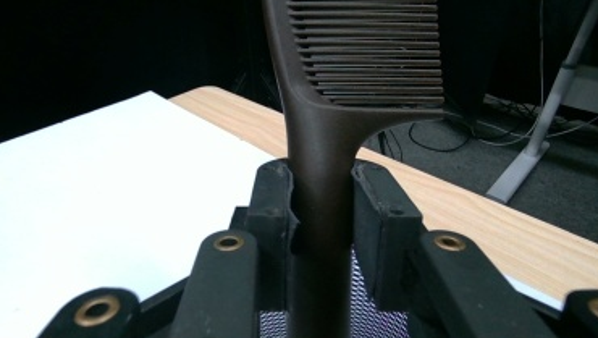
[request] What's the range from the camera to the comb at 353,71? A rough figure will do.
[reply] about 101 millimeters
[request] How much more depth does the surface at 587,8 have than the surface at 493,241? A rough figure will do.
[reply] about 795 millimeters
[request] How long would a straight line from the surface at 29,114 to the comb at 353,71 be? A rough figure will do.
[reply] about 1074 millimeters
